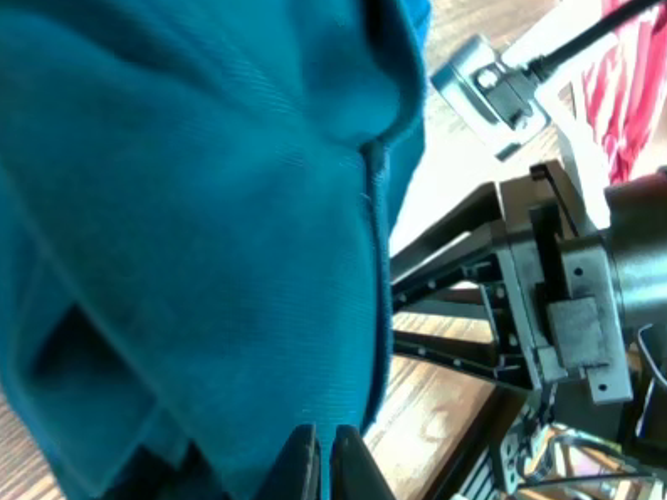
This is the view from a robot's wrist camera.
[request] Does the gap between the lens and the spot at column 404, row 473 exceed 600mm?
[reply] No
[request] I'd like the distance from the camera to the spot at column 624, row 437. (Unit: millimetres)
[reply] Around 401mm
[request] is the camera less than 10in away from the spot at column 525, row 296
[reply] Yes
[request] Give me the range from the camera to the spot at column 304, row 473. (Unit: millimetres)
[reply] Around 73mm
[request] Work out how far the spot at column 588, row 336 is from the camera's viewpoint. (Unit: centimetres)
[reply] Around 17.9cm
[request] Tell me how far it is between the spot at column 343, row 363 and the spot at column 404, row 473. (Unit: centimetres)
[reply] Around 24.5cm
